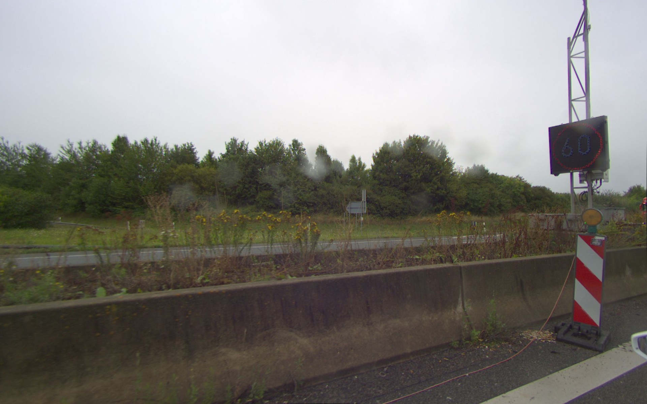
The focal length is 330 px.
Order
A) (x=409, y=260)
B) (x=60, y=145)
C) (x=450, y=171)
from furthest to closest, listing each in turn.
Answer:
(x=60, y=145), (x=450, y=171), (x=409, y=260)

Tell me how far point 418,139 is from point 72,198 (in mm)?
49808

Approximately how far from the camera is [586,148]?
7352mm

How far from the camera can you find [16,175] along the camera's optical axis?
5312 cm

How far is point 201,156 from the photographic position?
5383 cm

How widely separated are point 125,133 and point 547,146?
58.4 metres

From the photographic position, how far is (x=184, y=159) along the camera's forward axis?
53.8 meters

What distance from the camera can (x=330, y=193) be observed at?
4496 centimetres

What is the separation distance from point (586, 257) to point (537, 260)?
81 centimetres

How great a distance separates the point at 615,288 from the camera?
18.2ft

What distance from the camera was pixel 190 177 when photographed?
158 feet

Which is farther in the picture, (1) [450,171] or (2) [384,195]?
(1) [450,171]

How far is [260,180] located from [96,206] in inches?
911

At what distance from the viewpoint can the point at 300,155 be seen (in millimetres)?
50784

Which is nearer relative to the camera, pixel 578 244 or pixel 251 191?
pixel 578 244

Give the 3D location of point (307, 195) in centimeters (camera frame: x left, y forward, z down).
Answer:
(240, 4387, -121)

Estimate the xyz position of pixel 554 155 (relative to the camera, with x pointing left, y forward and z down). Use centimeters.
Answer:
(-552, 802, -114)

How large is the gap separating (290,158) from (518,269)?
4354 centimetres

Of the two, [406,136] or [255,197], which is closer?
[255,197]

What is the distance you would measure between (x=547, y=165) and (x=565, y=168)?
471mm

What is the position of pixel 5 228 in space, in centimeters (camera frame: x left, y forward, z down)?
(2342, 2428, 170)

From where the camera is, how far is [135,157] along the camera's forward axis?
46.6 meters

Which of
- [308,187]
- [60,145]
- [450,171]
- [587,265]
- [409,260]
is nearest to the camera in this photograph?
[587,265]
